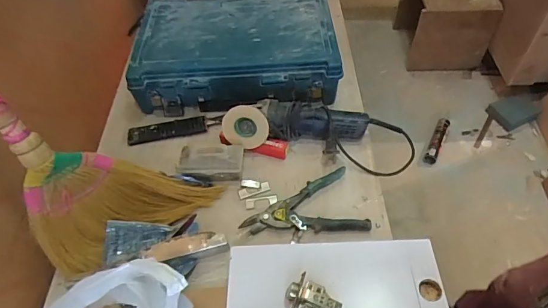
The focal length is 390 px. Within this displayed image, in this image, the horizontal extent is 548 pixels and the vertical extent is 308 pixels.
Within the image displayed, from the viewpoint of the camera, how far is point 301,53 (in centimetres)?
86.8

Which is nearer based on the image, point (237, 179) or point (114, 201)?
point (114, 201)

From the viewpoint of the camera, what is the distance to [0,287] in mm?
630

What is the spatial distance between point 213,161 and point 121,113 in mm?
313

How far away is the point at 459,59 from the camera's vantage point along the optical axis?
1.742 meters

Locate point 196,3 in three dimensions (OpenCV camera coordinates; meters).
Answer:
(-0.198, -0.385, 1.005)

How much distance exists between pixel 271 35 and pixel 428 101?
0.983m

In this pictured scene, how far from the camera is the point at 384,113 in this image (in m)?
1.590

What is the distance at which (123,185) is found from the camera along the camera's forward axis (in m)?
0.712

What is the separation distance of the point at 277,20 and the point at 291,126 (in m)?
0.299

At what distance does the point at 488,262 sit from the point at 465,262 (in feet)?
0.233

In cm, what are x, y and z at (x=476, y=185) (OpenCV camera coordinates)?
(74.8, 11.5, 140.9)

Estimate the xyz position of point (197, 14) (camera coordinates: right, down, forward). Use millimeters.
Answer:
(-190, -349, 981)

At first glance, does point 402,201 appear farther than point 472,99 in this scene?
No

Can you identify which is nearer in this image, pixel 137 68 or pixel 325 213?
pixel 325 213

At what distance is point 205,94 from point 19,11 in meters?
0.626

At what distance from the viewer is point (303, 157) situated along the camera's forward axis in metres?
0.837

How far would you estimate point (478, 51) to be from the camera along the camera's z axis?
5.650 feet

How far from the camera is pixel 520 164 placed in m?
1.428

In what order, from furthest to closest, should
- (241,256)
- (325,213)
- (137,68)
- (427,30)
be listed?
1. (427,30)
2. (137,68)
3. (325,213)
4. (241,256)

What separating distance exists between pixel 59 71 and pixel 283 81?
2.741 feet

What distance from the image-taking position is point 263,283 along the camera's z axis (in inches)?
24.76

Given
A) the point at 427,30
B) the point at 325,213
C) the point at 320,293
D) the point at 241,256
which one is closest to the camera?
the point at 320,293
